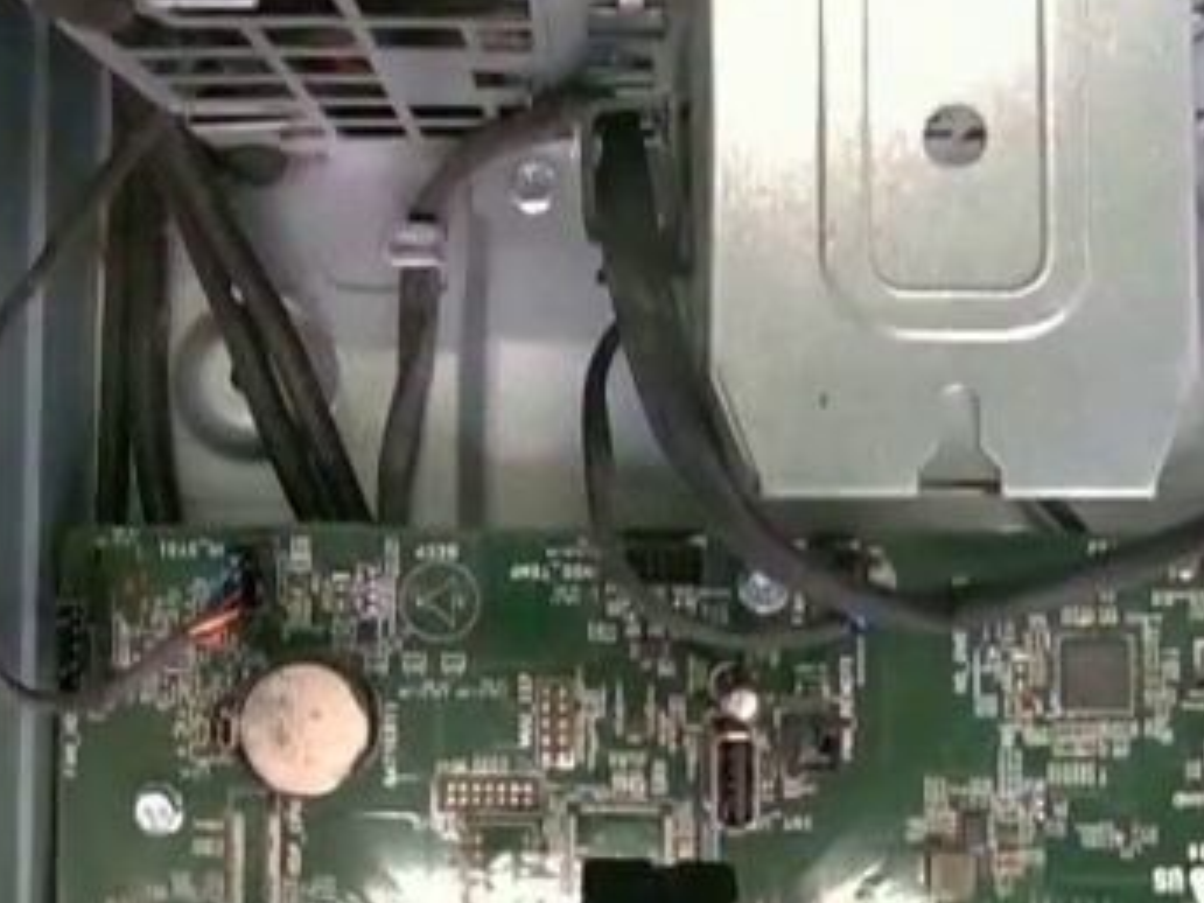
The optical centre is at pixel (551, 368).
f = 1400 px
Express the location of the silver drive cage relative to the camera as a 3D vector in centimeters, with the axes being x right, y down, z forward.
3.9, -3.3, 13.7

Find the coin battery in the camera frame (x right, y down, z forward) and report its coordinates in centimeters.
-3.7, 5.4, 21.1

